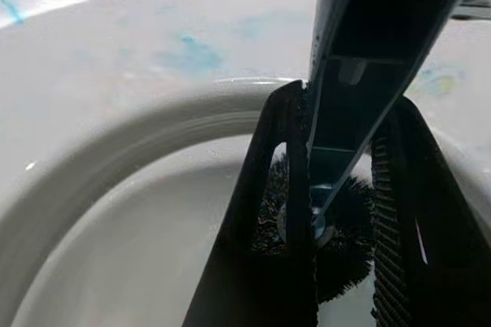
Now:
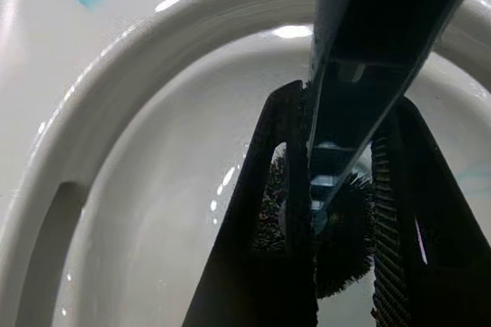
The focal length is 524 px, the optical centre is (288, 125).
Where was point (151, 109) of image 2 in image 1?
[67, 247]
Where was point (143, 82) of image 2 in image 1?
[53, 221]
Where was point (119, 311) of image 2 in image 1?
out of view
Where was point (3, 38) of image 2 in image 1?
out of view
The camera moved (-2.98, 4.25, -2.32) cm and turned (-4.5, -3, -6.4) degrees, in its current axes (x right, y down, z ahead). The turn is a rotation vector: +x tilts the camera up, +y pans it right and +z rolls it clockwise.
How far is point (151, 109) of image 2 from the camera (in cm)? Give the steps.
In image 1: (67, 247)
Lens distortion: small
Without the rotation = (67, 247) rotated by (4.5, 3, 6.4) degrees = (92, 179)
Parallax in y = 179 - 109 = 70 px
Pixels from centre = 179 - 125 = 54 px
Depth = (focal length · move down - pixels from centre · move ahead) / parallax = (524 · 4.25 - 54 · (-2.32)) / 70 = (2227 - (-125.28)) / 70 = 2352.28 / 70 = 33.6 cm
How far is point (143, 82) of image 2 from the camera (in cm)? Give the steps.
In image 1: (53, 221)
Lens distortion: small
Without the rotation = (53, 221) rotated by (4.5, 3, 6.4) degrees = (81, 153)
Parallax in y = 153 - 82 = 71 px
Pixels from centre = 153 - 125 = 28 px
Depth = (focal length · move down - pixels from centre · move ahead) / parallax = (524 · 4.25 - 28 · (-2.32)) / 71 = (2227 - (-64.96)) / 71 = 2291.96 / 71 = 32.3 cm
